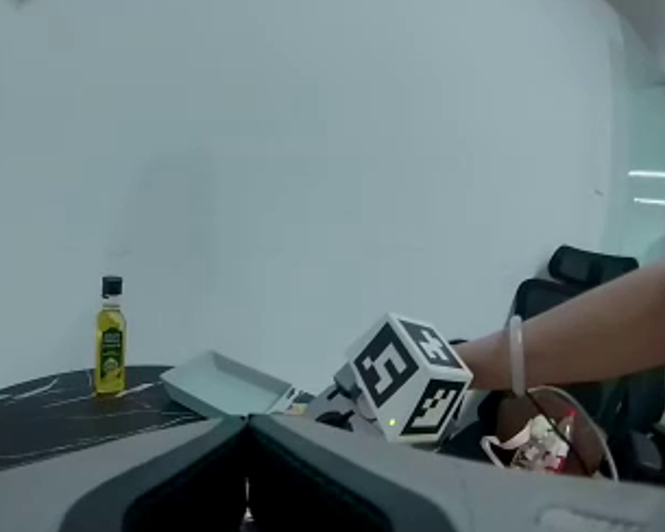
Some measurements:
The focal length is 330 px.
- Need the closer of point (478, 223) and point (247, 295) to the camera.
- point (247, 295)
- At what distance from the camera does point (430, 131) appear?
- approximately 102.2 cm
- Estimate how far from the lens point (537, 140) is.
- approximately 123.0 cm
